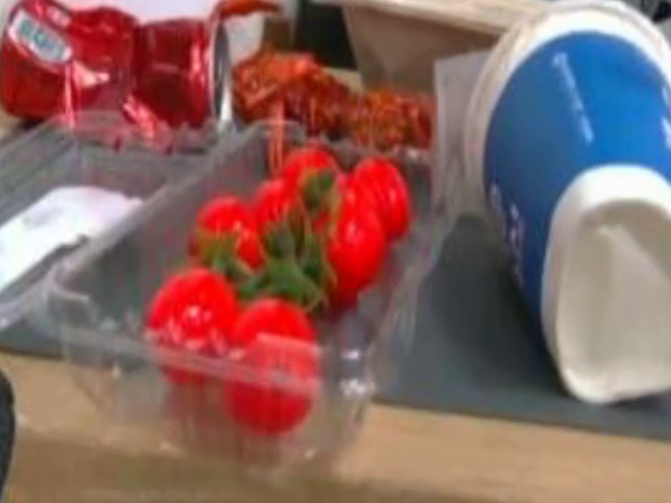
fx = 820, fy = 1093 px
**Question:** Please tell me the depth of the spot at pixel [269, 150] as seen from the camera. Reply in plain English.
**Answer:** The camera is 371 millimeters from the spot at pixel [269, 150].

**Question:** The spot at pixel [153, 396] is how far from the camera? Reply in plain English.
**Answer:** About 213 millimeters from the camera.

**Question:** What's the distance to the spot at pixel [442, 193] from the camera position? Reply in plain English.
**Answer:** Its depth is about 361 millimeters.

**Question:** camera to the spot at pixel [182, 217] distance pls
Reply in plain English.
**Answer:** 284 millimeters from the camera.

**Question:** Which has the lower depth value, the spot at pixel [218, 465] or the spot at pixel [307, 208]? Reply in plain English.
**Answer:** The spot at pixel [218, 465] is in front.

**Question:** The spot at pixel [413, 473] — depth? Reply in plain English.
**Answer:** 221 millimeters, roughly.

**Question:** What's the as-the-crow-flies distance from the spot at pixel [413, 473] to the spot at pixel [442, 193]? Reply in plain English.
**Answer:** Looks like 156 millimeters.

